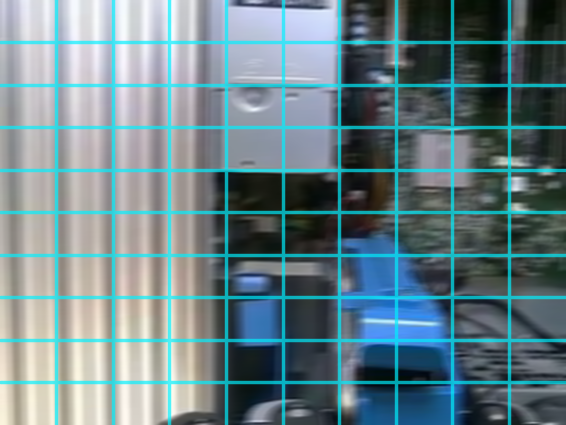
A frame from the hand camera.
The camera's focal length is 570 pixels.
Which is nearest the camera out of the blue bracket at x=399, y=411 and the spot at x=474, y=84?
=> The nearer one is the blue bracket at x=399, y=411.
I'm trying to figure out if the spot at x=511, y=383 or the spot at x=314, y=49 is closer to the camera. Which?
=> It looks like the spot at x=314, y=49 is nearer.
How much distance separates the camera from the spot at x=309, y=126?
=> 301 millimeters, roughly.
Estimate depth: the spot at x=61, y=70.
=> 482 millimeters or so.
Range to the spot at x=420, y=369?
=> It's 110 millimeters away.
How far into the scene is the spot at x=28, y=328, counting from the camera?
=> The spot at x=28, y=328 sits about 494 millimeters away.
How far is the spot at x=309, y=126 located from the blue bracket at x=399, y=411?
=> My estimate is 209 millimeters.
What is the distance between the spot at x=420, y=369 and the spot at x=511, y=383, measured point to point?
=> Straight line: 311 millimeters.
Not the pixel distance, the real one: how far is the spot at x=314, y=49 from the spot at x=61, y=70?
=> 271 millimeters or so.
